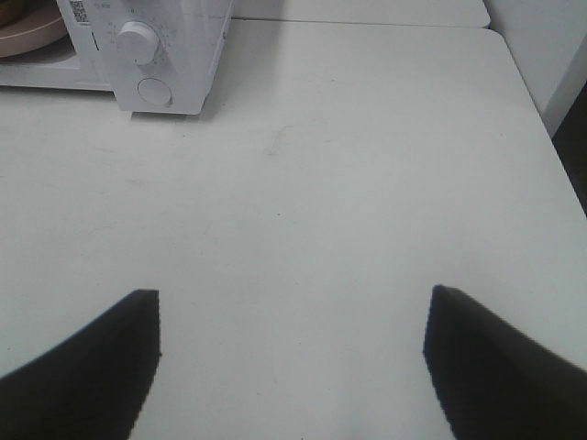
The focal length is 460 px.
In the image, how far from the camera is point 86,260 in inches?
16.17

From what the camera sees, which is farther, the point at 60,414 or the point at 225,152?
the point at 225,152

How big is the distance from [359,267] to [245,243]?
106mm

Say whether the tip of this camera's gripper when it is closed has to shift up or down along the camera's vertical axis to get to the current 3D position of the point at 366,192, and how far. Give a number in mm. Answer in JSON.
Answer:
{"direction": "up", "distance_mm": 42}

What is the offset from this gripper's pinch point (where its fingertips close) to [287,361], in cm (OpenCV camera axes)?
(-0.5, 9.1, 23.2)

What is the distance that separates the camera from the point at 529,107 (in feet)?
1.848

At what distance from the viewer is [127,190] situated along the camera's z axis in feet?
1.529

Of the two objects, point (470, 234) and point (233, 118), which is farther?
point (233, 118)

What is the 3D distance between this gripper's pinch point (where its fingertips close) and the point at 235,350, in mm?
257

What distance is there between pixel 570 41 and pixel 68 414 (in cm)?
57.9

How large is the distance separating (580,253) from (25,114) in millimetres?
607

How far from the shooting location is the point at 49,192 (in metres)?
0.463

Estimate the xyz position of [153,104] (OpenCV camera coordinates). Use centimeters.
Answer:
(-15.5, -10.9, 51.1)

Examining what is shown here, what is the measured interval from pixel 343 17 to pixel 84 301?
1.765 feet

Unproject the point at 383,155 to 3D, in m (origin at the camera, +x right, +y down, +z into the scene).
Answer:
(0.100, -0.052, 0.504)

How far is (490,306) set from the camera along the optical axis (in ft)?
1.263

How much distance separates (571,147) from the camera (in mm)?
550

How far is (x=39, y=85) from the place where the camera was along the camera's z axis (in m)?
0.537

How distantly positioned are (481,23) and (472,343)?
2.325ft

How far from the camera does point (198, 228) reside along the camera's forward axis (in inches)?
17.12

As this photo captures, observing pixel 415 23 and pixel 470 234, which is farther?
pixel 415 23

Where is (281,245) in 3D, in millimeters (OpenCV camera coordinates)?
(-11, 40, 423)

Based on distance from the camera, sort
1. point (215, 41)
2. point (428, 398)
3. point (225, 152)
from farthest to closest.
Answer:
point (215, 41)
point (225, 152)
point (428, 398)

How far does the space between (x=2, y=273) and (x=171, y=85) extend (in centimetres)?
24.1

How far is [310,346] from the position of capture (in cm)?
36.1

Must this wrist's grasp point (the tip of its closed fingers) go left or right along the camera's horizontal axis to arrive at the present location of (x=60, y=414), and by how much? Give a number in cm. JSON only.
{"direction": "left", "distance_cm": 3.6}

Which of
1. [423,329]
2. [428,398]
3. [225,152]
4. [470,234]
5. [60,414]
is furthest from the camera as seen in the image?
[225,152]
